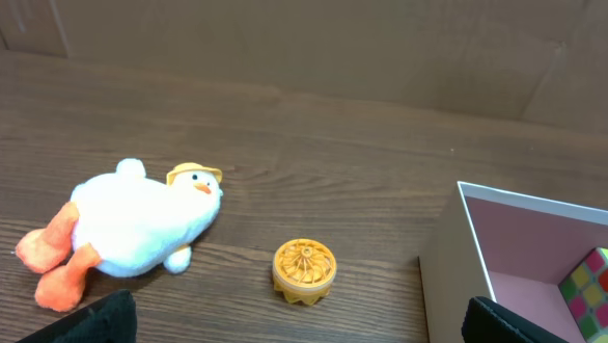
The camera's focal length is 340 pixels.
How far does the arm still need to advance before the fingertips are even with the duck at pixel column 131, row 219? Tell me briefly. 13.1 centimeters in the pointing direction.
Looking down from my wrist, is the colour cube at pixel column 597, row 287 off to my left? Nope.
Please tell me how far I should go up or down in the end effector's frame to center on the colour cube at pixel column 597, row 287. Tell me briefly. Shift 11.9 centimeters down.
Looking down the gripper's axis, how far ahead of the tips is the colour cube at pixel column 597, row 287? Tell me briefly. 13.7 centimeters.
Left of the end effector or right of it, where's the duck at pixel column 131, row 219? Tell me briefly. Confirmed: left.
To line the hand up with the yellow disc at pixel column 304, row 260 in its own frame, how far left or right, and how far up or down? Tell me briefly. Shift 0.2 centimeters right and 10.2 centimeters down.
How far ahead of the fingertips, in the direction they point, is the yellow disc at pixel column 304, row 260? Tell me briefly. Estimated 15.1 centimeters.
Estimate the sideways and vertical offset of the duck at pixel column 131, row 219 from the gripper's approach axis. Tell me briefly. You'd move 12.0 centimeters left and 5.2 centimeters down.
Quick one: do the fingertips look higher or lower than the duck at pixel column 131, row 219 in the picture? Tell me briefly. The fingertips are lower in the picture.
